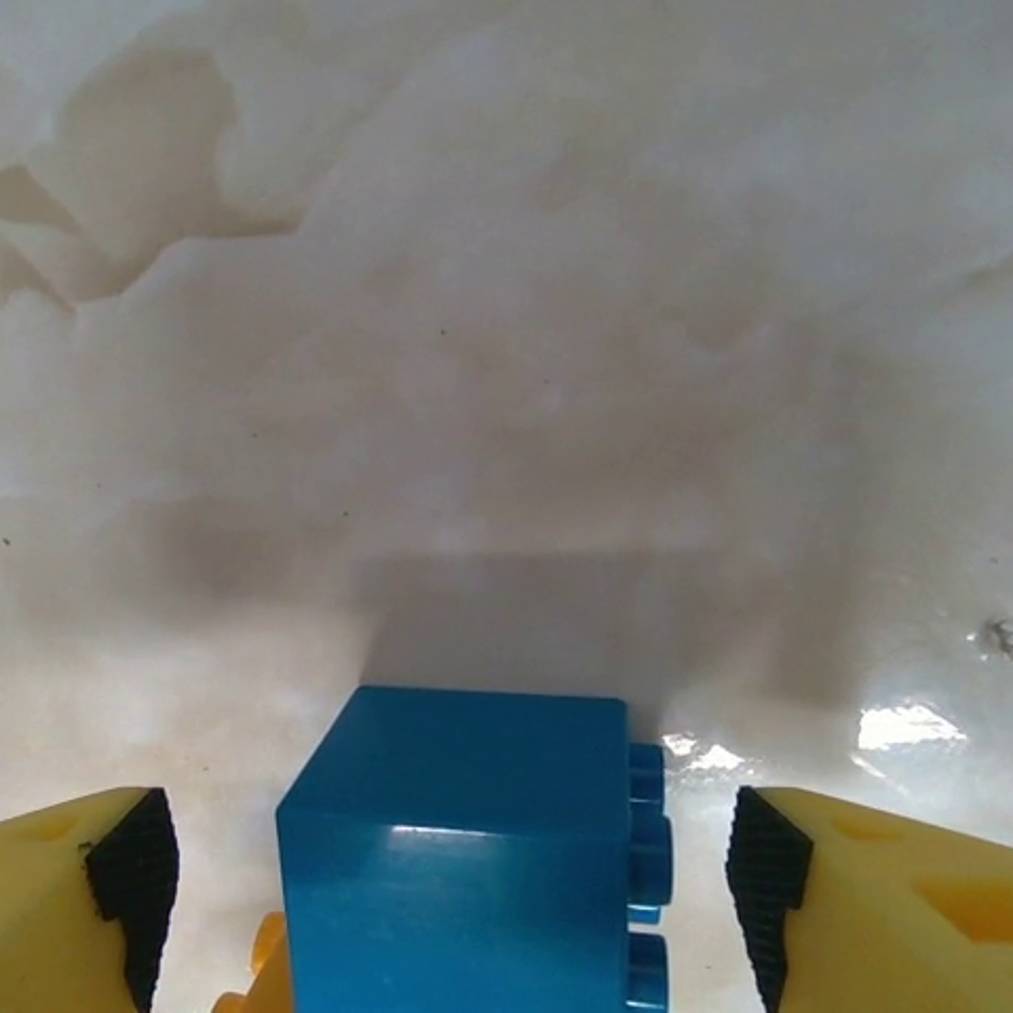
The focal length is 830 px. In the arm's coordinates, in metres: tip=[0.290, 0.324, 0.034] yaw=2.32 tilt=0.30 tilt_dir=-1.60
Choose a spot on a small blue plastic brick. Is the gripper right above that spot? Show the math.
Small blue plastic brick: at (454, 811)
Spot straight below the gripper: (455, 829)
Offset right in the picture ≈ 0.001 m
Offset up in the picture ≈ 0.004 m
Picture right, in the arm's axes = (cos(yaw), sin(yaw)) = (cos(2.32), sin(2.32)) = (-0.681, 0.732)
Picture up, in the arm's axes = (-sin(yaw), cos(yaw)) = (-0.732, -0.681)
Move = offset right * picture right + offset up * picture up = 0.001 * (-0.681, 0.732) + 0.004 * (-0.732, -0.681) = (-0.004, -0.002) m
Target = tip + move = (0.290, 0.324) + (-0.004, -0.002) = (0.286, 0.322) m
Length of the move = sqrt((-0.004)^2 + (-0.002)^2) = 0.004 m
Lined up (within 0.02 m)? 0.004 < 0.02, so yes
